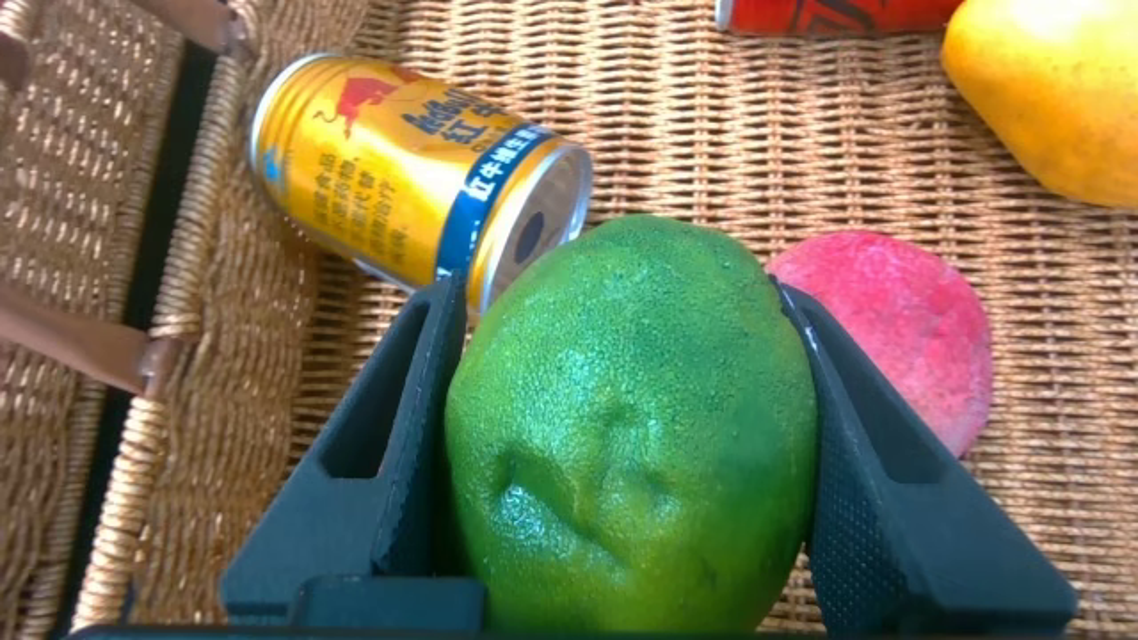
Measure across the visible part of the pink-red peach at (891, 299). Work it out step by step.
Physical size ≈ 5.3 cm
Edge pixels: (824, 233), (991, 398)
Apparent size = sqrt((991 - 824)^2 + (398 - 233)^2) = 235 px
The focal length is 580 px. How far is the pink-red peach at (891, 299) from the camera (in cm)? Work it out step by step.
Distance = focal length * physical size / apparent size = 580 * 5.3 / 235 = 13.1 cm
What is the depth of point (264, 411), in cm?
19.4
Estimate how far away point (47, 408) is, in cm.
20.7
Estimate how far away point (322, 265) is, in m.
0.223
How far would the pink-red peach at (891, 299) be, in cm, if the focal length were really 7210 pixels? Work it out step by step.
Distance = focal length * physical size / apparent size = 7210 * 5.3 / 235 = 162.6 cm
